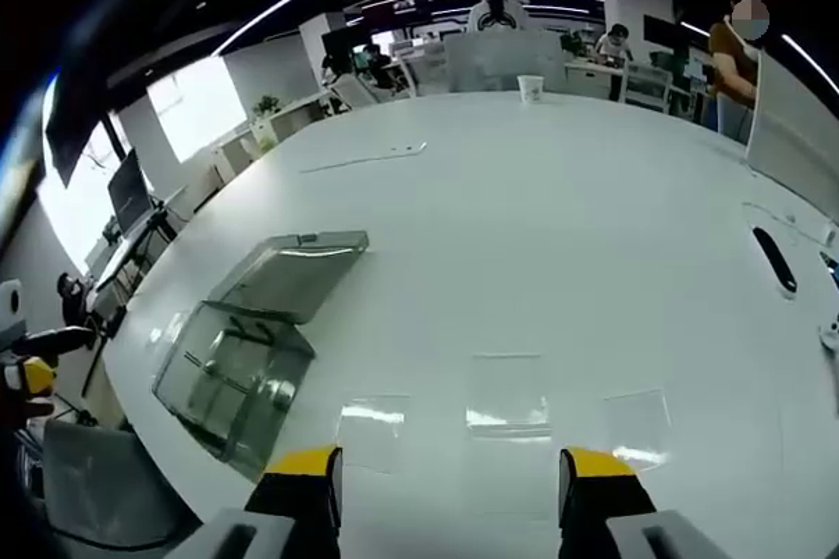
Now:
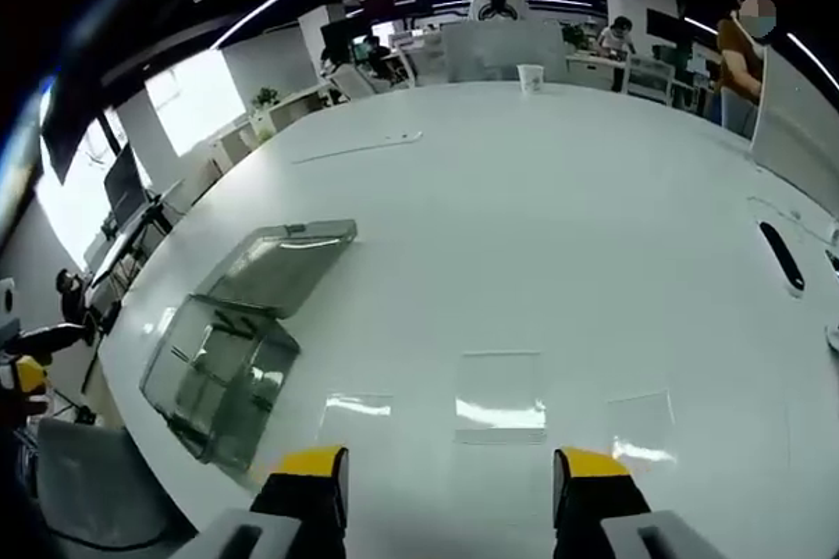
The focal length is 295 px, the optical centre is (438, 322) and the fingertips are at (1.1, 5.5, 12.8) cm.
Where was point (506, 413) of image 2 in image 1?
[511, 412]
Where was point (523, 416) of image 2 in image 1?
[528, 415]
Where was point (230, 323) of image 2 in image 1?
[242, 328]
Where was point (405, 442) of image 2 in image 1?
[419, 442]
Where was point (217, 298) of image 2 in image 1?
[232, 304]
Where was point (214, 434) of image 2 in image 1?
[233, 437]
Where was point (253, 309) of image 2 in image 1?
[270, 315]
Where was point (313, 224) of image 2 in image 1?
[325, 234]
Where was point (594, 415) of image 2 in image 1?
[594, 413]
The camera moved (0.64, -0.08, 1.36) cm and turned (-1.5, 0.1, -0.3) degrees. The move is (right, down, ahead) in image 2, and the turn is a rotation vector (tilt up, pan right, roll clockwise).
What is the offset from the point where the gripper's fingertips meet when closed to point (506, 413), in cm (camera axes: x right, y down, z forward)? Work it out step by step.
Same point in image 1: (511, 412)
Lens distortion: small
Corrected for the turn = (511, 412) rotated by (1.5, -0.1, 0.3) degrees = (509, 404)
Disparity in y = 404 - 413 = -9 px, too small to triangulate
Estimated depth ~ 16.1 cm
Right of the camera ~ 4.0 cm
Down from the camera ~ 5.3 cm
Offset = (right, down, depth) - fingertips = (4.0, 5.3, 16.1) - (1.1, 5.5, 12.8) = (2.9, -0.2, 3.3) cm
If I closed now, would that point be between the fingertips? no
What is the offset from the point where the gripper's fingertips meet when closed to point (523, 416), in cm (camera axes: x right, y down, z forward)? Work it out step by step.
Same point in image 1: (528, 415)
Lens distortion: too large to triangulate
Estimated depth ~ 15.7 cm
Right of the camera ~ 4.9 cm
Down from the camera ~ 5.4 cm
Offset = (right, down, depth) - fingertips = (4.9, 5.4, 15.7) - (1.1, 5.5, 12.8) = (3.8, -0.1, 2.9) cm
If I closed now, would that point be between the fingertips? no
